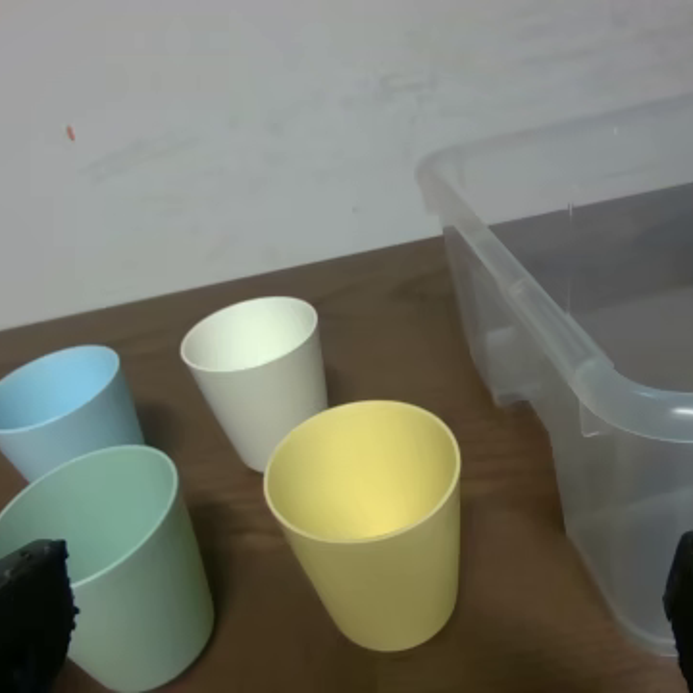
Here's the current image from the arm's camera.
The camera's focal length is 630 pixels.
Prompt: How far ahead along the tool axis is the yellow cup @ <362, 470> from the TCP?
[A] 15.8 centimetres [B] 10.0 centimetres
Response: [A] 15.8 centimetres

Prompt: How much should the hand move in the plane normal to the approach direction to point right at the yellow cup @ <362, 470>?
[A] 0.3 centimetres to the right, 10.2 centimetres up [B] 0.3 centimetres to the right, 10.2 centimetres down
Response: [B] 0.3 centimetres to the right, 10.2 centimetres down

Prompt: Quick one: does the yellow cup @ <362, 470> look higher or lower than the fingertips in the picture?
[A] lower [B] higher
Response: [B] higher

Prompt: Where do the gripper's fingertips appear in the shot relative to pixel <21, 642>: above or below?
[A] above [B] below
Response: [A] above

